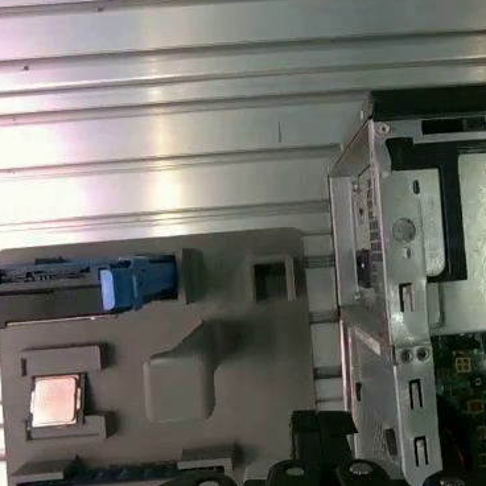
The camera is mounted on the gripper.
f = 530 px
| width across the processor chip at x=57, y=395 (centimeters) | 3 |
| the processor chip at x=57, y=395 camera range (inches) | 14 |
